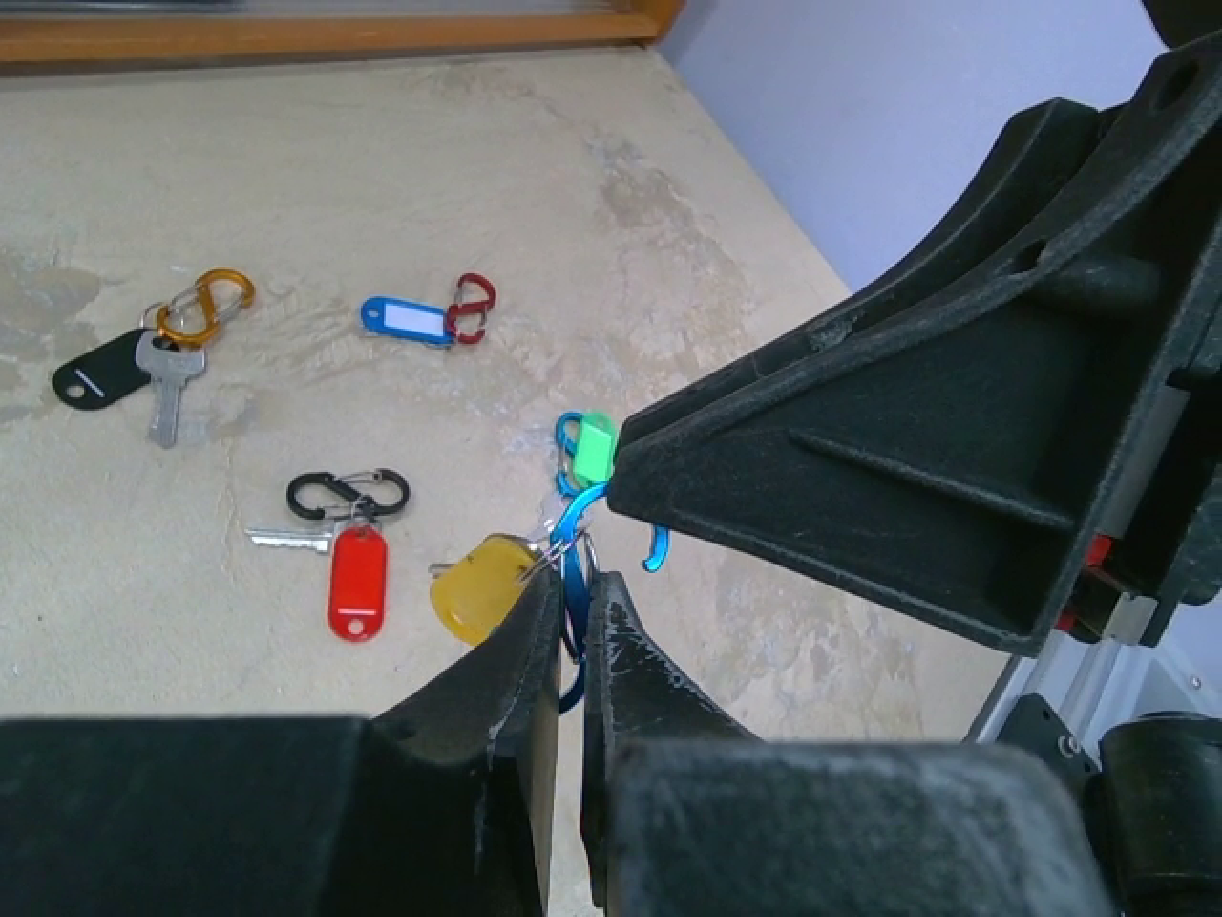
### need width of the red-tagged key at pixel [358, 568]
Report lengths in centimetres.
roughly 2.1 cm

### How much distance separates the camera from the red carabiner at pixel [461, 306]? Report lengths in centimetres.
The depth is 39.4 cm.

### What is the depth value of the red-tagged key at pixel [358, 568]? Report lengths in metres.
It's about 0.309 m away.

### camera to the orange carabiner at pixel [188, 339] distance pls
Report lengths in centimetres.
31.3 cm, roughly.

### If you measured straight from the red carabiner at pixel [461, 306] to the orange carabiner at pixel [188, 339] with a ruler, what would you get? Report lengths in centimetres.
About 13.2 cm, straight-line.

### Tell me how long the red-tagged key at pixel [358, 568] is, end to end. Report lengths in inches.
Roughly 1.9 in.

